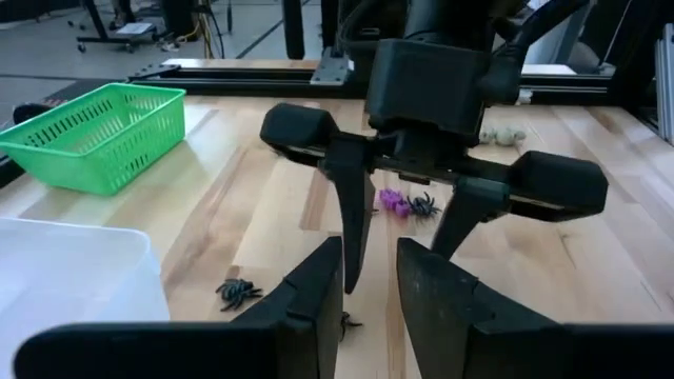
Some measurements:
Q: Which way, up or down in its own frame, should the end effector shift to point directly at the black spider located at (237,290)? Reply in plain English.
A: In the gripper's frame, pointing straight at the black spider located at (237,290) requires the gripper to move down.
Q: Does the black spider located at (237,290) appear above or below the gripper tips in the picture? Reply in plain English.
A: In the picture, the black spider located at (237,290) is below the gripper tips.
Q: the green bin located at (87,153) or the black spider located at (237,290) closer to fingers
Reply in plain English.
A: Between the black spider located at (237,290) and the green bin, the end-of-arm tool is nearest to the black spider.
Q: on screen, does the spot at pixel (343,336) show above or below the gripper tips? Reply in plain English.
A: In the picture, the spot at pixel (343,336) is below the gripper tips.
